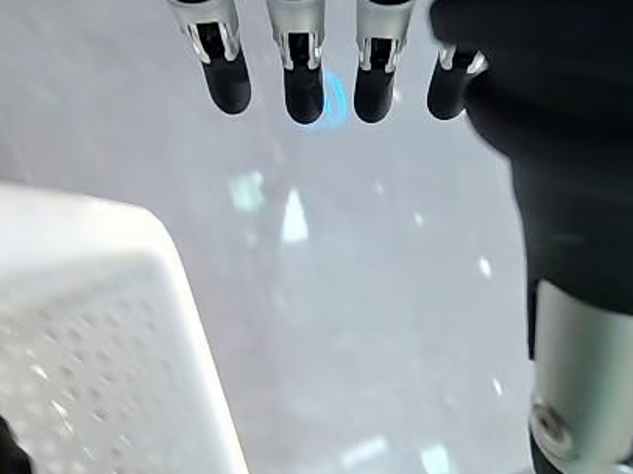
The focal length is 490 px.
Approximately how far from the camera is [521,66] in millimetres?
62

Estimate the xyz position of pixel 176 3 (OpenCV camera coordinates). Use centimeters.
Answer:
(-3.7, -6.3, 13.3)

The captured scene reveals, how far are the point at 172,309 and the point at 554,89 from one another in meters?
0.234

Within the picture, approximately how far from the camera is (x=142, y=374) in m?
0.261

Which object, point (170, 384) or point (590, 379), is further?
point (170, 384)

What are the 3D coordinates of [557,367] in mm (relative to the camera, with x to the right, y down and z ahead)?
(41, 22, 80)

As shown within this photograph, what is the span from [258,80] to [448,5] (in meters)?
0.418

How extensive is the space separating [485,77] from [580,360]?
0.158 feet

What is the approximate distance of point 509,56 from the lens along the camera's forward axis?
6.2cm

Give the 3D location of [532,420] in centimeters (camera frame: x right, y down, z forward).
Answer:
(4.2, 3.6, 9.2)

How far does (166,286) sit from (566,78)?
234 millimetres

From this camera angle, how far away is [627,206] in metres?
0.059

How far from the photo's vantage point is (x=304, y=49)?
16.5 centimetres

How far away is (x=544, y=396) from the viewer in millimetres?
85

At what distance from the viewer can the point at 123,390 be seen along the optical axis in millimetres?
260

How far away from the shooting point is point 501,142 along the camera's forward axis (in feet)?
0.235

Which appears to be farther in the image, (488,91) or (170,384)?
(170,384)

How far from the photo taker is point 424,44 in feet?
1.608

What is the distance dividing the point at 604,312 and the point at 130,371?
0.789ft
